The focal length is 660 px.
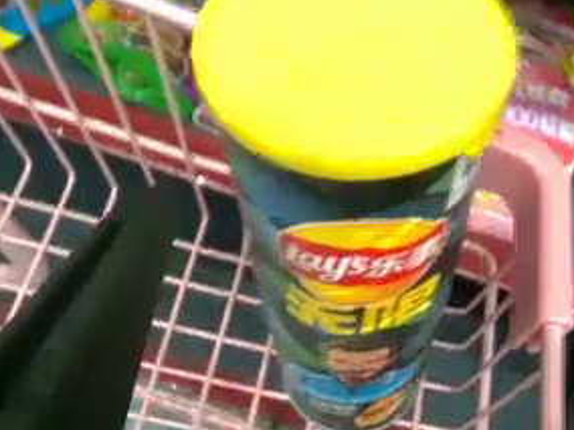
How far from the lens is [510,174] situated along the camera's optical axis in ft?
0.86

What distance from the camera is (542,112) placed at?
505mm

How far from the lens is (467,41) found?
6.05 inches

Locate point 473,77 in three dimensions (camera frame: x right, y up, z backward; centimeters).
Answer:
(4.2, 3.1, -14.8)

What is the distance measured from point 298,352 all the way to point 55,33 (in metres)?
0.38

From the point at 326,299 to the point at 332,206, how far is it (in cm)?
4.3

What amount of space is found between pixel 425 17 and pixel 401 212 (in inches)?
1.88

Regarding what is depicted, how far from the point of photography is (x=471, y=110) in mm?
144

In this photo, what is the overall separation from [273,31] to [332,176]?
0.131 feet

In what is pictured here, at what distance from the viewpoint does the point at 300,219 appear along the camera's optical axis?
0.533 feet

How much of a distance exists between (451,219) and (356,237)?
2.7 cm

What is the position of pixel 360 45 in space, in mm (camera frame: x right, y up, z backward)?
(17, 40, -156)

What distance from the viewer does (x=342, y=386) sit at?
24.2cm

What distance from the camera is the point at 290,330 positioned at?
0.22 m

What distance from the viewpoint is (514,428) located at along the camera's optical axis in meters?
0.83

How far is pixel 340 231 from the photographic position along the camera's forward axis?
0.528 feet

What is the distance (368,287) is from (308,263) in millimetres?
19

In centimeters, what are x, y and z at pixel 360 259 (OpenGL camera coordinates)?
(1.8, -1.1, -16.9)
